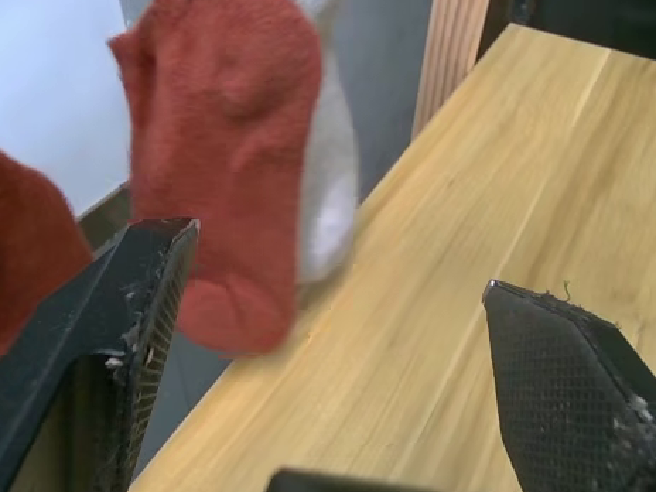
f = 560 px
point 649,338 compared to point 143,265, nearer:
point 143,265
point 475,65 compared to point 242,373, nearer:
point 242,373
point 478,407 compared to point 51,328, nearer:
point 51,328
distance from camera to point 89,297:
68mm
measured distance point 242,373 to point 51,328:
251mm
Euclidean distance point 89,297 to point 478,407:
257mm
